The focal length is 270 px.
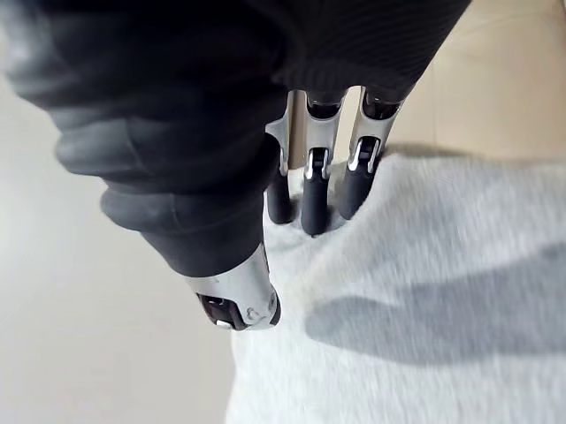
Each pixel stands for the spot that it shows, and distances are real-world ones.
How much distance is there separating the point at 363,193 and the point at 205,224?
0.085 m

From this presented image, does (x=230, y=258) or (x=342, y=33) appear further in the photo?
(x=230, y=258)

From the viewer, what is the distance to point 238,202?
0.186 feet

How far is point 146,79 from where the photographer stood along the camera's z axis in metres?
0.037

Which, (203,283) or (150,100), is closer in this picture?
(150,100)

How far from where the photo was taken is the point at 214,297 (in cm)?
7.9

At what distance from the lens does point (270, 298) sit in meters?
0.089

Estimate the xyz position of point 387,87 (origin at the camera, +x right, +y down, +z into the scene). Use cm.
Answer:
(2.9, -3.5, 6.8)

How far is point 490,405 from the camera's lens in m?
0.083

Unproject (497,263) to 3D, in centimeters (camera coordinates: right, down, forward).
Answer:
(7.9, 1.5, 9.5)

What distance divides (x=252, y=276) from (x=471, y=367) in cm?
8.1

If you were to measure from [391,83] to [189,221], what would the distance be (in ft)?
0.192

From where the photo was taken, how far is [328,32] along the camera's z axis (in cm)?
4.7

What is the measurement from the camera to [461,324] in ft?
0.313

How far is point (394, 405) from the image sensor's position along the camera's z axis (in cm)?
9.3

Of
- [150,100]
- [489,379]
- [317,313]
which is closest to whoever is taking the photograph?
[150,100]

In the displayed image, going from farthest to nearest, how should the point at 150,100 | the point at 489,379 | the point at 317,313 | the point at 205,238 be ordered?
1. the point at 317,313
2. the point at 489,379
3. the point at 205,238
4. the point at 150,100

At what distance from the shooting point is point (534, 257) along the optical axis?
3.53 inches

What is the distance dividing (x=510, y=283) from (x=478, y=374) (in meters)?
0.033

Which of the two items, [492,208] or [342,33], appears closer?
[342,33]

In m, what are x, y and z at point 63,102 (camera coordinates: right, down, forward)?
(-0.032, -0.018, 0.040)
